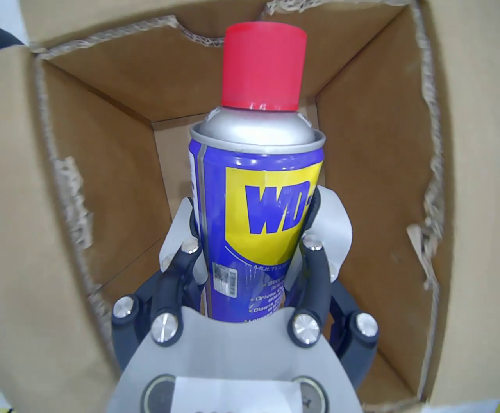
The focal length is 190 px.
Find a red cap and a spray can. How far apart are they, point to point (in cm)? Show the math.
Red cap: pixel (264, 55), depth ≈ 6.3 cm
Spray can: pixel (256, 155), depth ≈ 6.6 cm
Difference in the image plane ≈ 3.5 cm
Depth difference = 6.6 - 6.3 = 0.3 cm
Straight-line distance = √(difference in the image plane² + depth difference²) = √(3.5² + 0.3²) = 3.5 cm
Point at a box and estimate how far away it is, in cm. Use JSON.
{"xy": [110, 88], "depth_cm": 14.2}
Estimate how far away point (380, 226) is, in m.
0.161
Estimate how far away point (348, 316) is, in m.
0.068
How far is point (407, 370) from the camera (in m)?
0.144
